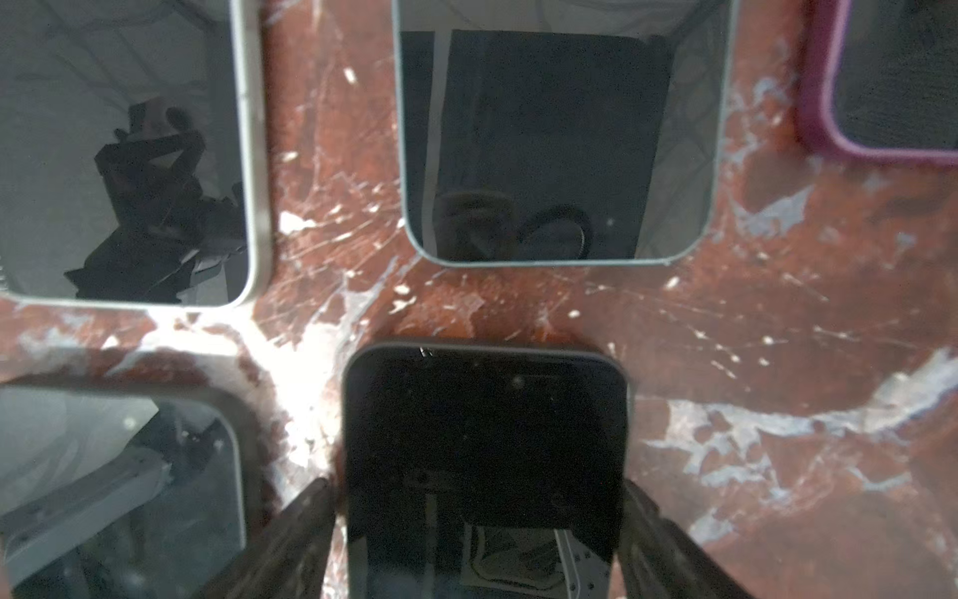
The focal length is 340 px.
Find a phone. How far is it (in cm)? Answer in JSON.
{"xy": [487, 433], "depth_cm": 8.6}
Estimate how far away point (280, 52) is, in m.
0.08
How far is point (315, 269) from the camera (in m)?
0.09
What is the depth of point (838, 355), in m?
0.09
